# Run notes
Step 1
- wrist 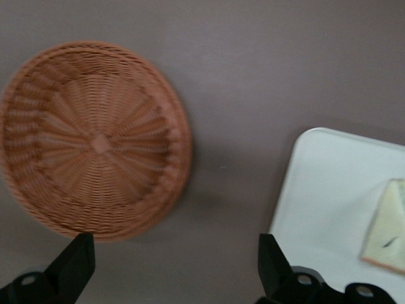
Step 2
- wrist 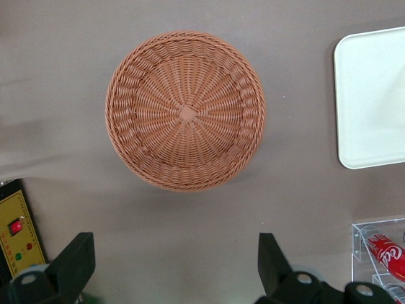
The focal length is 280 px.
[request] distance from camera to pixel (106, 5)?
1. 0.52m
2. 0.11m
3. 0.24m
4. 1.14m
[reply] 1.
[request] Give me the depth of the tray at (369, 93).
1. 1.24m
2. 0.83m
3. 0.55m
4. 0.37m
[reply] 3.
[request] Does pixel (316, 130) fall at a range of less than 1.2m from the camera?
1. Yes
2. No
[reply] 1.
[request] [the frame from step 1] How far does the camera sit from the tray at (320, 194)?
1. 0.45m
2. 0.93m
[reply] 1.
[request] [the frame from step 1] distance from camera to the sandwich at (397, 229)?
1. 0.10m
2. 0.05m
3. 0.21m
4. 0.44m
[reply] 4.
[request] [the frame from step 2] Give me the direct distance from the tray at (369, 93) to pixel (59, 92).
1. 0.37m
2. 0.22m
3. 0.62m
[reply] 3.
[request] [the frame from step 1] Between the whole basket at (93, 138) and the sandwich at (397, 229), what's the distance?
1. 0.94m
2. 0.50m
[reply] 2.
